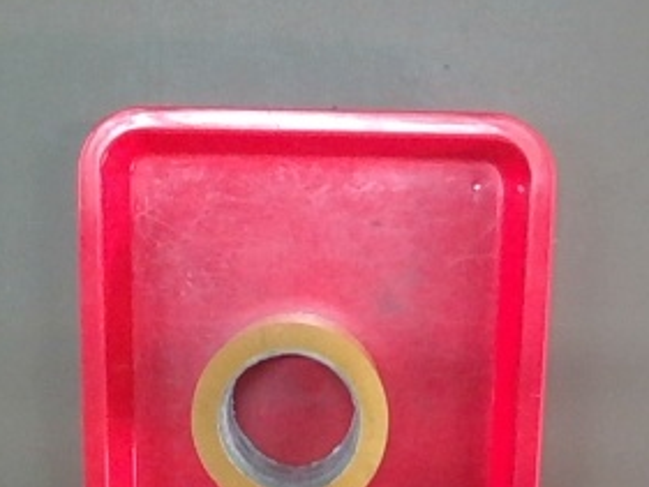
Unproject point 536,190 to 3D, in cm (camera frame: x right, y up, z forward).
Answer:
(11.7, 2.8, 49.8)

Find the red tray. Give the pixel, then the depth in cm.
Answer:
[518,414], 50.4 cm

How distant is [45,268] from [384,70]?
23.2 centimetres

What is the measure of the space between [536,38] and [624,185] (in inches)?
3.89

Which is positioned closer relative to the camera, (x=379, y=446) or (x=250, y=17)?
(x=379, y=446)

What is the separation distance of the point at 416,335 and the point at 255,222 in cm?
11.6

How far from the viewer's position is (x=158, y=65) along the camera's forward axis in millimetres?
529

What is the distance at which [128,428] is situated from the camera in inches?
20.91

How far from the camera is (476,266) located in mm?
527

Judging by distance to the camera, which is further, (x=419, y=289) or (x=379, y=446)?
(x=419, y=289)

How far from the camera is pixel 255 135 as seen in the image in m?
0.511

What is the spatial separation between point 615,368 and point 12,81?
393mm

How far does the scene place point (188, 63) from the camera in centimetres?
52.9

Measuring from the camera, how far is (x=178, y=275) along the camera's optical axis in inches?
20.99

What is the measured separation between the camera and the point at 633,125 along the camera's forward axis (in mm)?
524

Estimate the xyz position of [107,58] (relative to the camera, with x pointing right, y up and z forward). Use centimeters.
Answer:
(-12.5, 10.5, 53.0)

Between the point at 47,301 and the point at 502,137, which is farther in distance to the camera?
the point at 47,301

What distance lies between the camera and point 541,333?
0.500 meters
